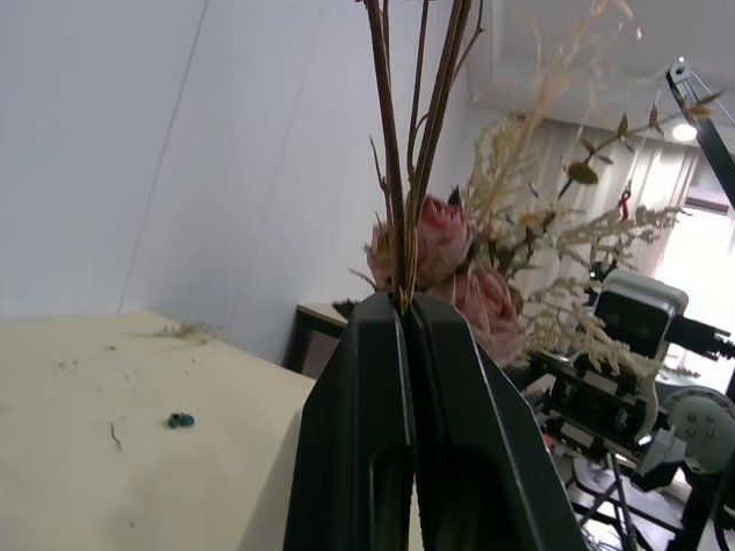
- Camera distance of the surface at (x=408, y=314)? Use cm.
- 8.6 cm
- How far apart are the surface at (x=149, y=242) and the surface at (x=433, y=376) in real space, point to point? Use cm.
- 87.6 cm
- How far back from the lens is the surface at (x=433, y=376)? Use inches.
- 2.6 in
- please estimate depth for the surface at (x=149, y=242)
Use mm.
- 837 mm
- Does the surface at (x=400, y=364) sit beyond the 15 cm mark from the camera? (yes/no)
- no
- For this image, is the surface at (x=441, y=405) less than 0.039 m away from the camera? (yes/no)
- no
